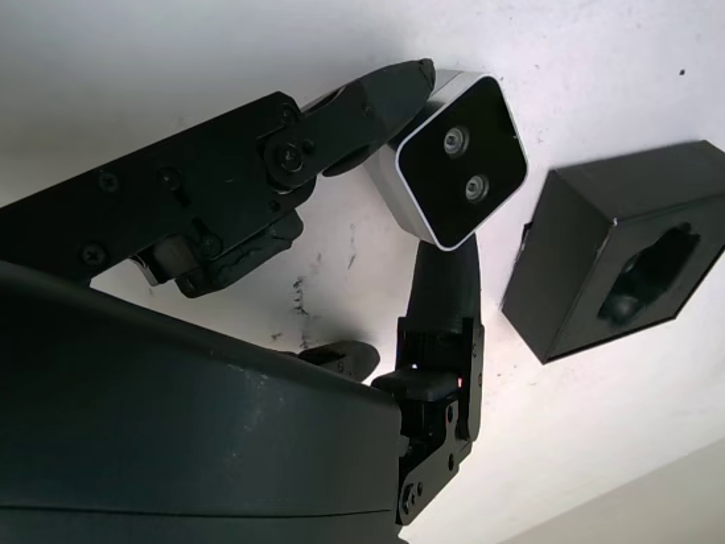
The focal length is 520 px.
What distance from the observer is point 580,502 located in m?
0.724

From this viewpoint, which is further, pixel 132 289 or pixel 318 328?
pixel 318 328

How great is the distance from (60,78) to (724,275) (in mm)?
403

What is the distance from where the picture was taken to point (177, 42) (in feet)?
0.418

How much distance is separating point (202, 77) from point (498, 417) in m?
0.329

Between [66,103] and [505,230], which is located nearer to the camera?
[66,103]

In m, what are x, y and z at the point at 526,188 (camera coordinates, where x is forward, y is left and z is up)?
(0.215, -0.068, 0.035)

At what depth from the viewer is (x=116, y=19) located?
0.119 m

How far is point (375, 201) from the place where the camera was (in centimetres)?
19.0

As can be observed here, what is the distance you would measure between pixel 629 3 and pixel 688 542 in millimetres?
1131

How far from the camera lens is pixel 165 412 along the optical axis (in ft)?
0.195

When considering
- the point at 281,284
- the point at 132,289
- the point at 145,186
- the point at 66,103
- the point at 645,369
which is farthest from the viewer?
the point at 645,369

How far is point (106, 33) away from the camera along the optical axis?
12.0cm

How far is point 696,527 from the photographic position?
98.8 cm

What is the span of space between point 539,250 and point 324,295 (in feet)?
0.317

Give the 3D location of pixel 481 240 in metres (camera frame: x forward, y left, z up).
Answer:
(0.230, -0.053, 0.014)

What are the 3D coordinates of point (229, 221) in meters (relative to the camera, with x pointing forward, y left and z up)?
(0.088, 0.023, 0.009)

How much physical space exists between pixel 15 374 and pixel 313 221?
0.142 metres

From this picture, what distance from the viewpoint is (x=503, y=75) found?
172mm

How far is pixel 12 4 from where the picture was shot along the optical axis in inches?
4.34

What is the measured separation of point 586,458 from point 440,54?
542 millimetres

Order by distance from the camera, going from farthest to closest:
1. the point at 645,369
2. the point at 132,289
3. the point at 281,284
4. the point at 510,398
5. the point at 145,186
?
1. the point at 645,369
2. the point at 510,398
3. the point at 281,284
4. the point at 132,289
5. the point at 145,186
